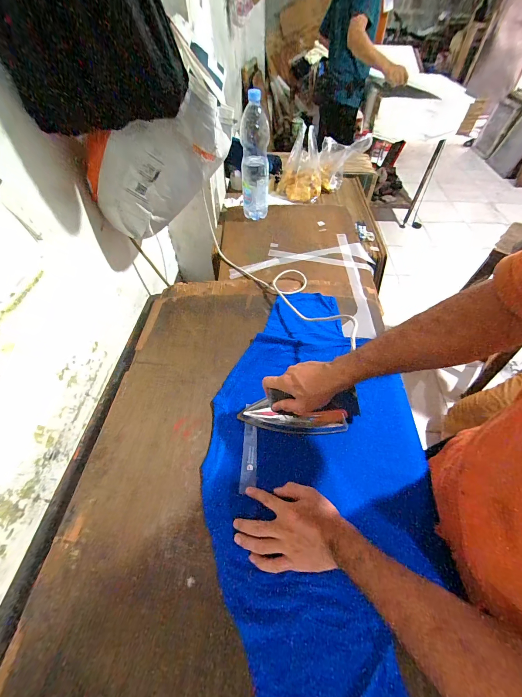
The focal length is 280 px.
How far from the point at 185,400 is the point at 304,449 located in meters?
0.263

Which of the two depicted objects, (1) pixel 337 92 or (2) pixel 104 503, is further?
(1) pixel 337 92

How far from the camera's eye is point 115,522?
45.6cm

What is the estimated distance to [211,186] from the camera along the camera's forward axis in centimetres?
90.9

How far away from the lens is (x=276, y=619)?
1.254ft

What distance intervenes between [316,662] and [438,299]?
2.334 metres

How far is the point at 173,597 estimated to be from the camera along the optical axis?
1.310ft

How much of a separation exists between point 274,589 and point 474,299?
0.466m

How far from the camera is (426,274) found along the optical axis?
7.148 ft

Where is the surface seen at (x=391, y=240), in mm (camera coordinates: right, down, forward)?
(1128, -928, 2434)

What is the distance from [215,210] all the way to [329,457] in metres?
0.893

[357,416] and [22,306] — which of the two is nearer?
[22,306]

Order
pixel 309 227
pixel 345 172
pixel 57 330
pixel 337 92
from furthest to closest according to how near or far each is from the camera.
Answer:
1. pixel 337 92
2. pixel 345 172
3. pixel 309 227
4. pixel 57 330

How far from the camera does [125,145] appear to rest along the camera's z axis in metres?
0.487

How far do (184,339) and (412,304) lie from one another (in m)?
2.001

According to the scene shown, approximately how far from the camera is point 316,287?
80.6 centimetres

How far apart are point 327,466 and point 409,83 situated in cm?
211.4

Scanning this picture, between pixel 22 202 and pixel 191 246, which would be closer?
pixel 22 202

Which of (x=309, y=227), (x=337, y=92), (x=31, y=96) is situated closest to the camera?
(x=31, y=96)

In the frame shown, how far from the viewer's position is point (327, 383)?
0.429 meters

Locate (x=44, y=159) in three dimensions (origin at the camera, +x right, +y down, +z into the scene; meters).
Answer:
(-0.352, -0.306, 0.458)

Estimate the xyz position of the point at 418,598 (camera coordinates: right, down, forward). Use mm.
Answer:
(159, 251, 284)

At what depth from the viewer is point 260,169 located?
0.902 m
